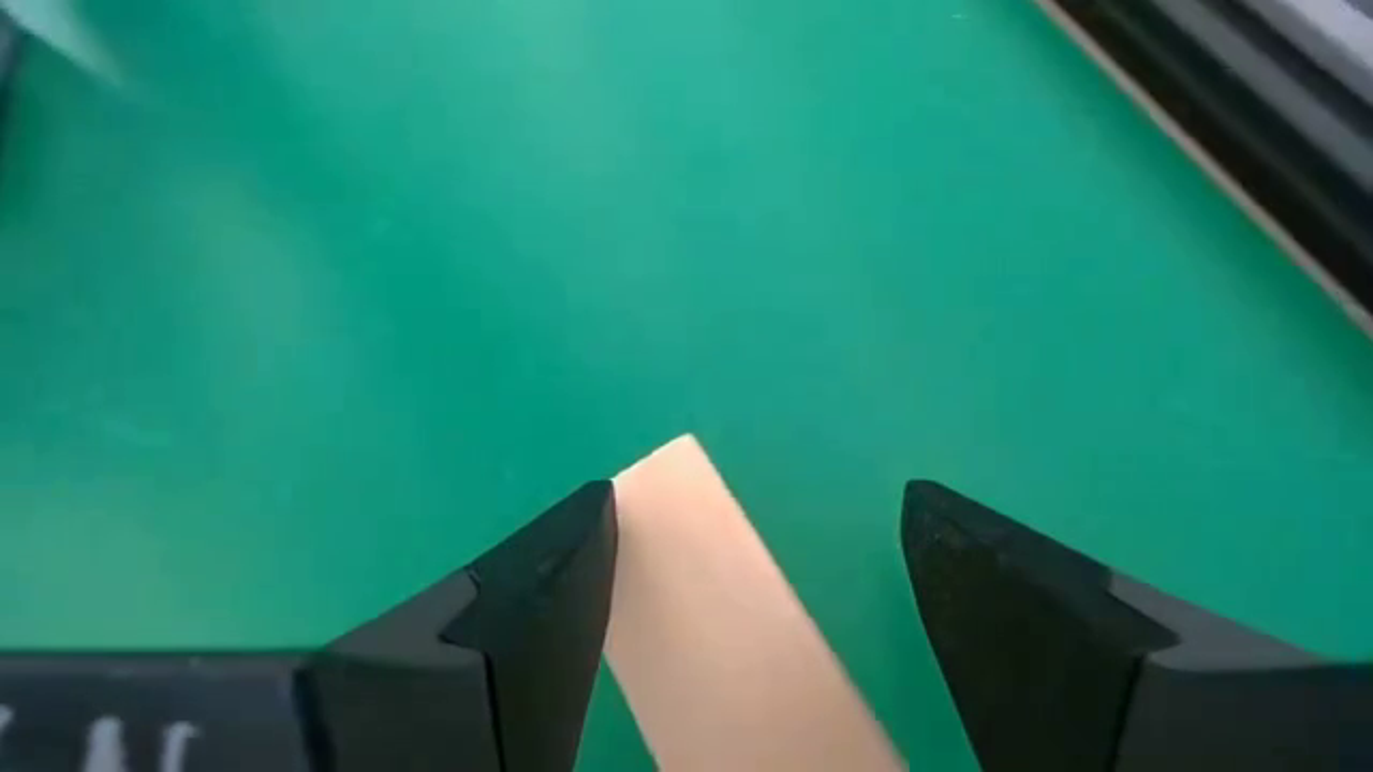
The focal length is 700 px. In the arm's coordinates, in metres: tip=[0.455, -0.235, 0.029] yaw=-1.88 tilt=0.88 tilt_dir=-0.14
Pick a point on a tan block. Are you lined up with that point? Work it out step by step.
Tan block: pixel (730, 612)
Where the gripper would land if lowered straight down: (769, 544)
Offset right in the picture ≈ -0.008 m
Offset up in the picture ≈ -0.012 m
Picture right, in the arm's axes = (cos(yaw), sin(yaw)) = (cos(-1.88), sin(-1.88)) = (-0.304, -0.953)
Picture up, in the arm's axes = (-sin(yaw), cos(yaw)) = (0.953, -0.304)
Move = offset right * picture right + offset up * picture up = -0.008 * (-0.304, -0.953) + (-0.012) * (0.953, -0.304) = (-0.009, 0.011) m
Goal = tip + move = (0.455, -0.235) + (-0.009, 0.011) = (0.446, -0.224) m
Distance to move = sqrt((-0.009)^2 + 0.011^2) = 0.014 m
Lined up (within 0.02 m)? 0.014 < 0.02, so yes
